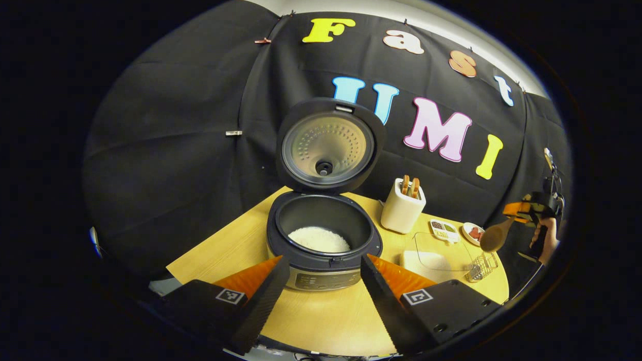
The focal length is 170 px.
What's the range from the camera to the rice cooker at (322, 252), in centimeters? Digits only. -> 24.3
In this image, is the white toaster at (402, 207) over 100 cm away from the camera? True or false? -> false
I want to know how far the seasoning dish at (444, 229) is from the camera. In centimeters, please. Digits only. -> 55.3
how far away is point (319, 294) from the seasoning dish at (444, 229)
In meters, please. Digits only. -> 0.623
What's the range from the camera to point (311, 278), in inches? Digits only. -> 9.1
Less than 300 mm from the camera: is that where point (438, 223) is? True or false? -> false
